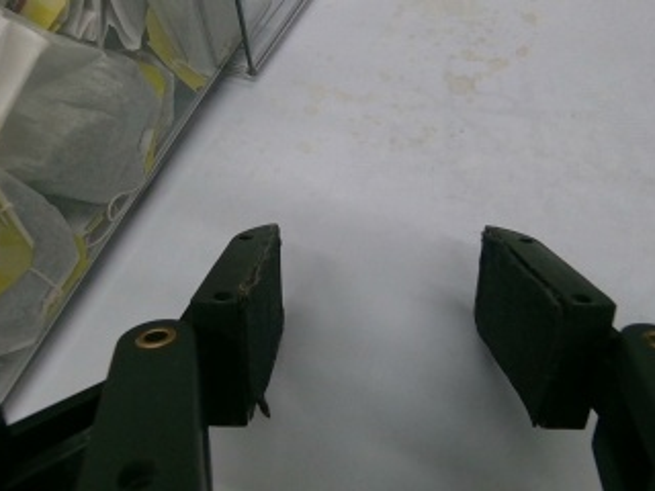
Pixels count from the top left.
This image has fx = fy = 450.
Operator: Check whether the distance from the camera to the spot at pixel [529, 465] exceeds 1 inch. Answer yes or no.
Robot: Yes
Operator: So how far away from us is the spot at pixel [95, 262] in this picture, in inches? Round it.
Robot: I'd say 4 inches.
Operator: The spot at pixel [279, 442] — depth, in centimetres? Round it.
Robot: 8 centimetres.
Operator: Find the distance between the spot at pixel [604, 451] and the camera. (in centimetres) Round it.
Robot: Roughly 6 centimetres from the viewpoint.
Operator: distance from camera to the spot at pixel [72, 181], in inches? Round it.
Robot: I'd estimate 4 inches.
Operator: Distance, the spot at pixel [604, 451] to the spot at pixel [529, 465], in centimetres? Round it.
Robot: It comes to 2 centimetres.
